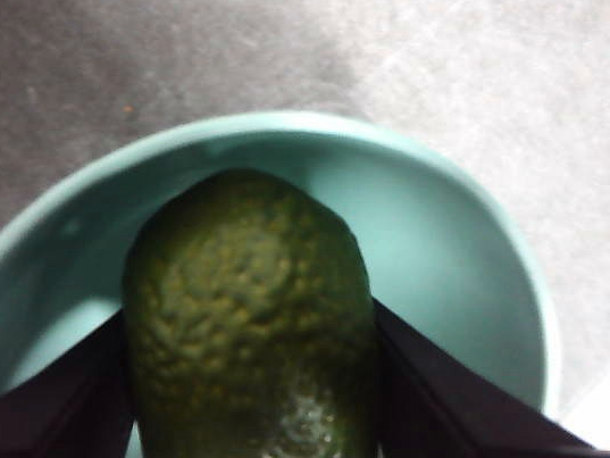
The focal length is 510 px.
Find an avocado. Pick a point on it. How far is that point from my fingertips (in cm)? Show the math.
Where the fingertips would meet: pixel (259, 309), depth ~ 12.3 cm
Avocado: pixel (250, 330), depth ~ 8.6 cm
Ahead = object depth - fingertip depth = 8.6 - 12.3 = -3.7 cm
Right of the fingertips ~ -0.2 cm
Down from the fingertips ~ -0.6 cm
Straight-line distance = sqrt(ahead**2 + right**2 + down**2) = sqrt((-3.7)**2 + (-0.2)**2 + (-0.6)**2) = 3.8 cm
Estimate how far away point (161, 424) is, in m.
0.090
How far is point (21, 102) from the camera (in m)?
0.130
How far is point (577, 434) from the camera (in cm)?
19.2
